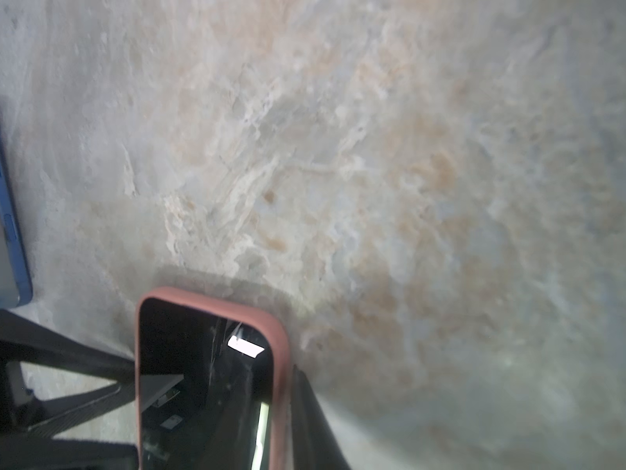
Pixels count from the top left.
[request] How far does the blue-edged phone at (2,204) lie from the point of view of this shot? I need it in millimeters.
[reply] 148 mm from the camera.
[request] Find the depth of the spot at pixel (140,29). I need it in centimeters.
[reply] Roughly 11.1 cm from the viewpoint.
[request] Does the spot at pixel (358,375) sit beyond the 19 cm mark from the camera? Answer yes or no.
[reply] No.
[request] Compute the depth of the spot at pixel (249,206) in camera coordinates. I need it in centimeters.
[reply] Roughly 10.3 cm from the viewpoint.
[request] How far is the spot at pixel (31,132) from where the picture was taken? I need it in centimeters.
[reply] Its depth is about 14.2 cm.
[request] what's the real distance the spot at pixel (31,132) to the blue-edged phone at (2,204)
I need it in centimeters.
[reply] Roughly 5.3 cm.
